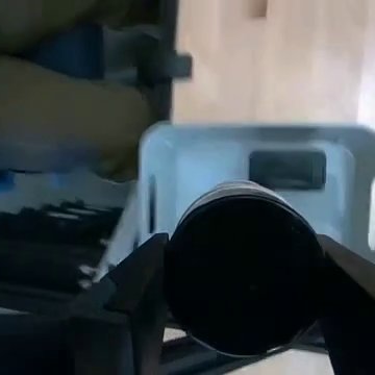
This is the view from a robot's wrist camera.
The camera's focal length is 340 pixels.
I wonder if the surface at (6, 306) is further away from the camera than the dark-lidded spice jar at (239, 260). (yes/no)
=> Yes
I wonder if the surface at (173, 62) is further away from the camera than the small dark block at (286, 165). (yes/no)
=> Yes
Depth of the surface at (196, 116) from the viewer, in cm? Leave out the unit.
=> 35.6
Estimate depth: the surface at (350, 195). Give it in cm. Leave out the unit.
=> 29.8
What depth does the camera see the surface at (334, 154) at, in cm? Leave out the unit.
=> 29.2
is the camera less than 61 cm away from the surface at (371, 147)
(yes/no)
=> Yes
